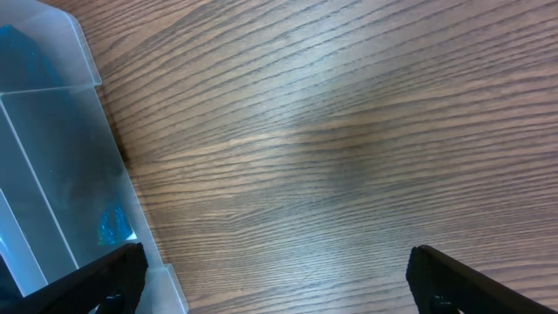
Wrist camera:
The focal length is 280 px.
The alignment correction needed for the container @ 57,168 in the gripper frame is 18.2 cm to the left and 3.5 cm down.
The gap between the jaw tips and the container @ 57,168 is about 22.8 cm.
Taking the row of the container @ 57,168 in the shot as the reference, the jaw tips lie below it.
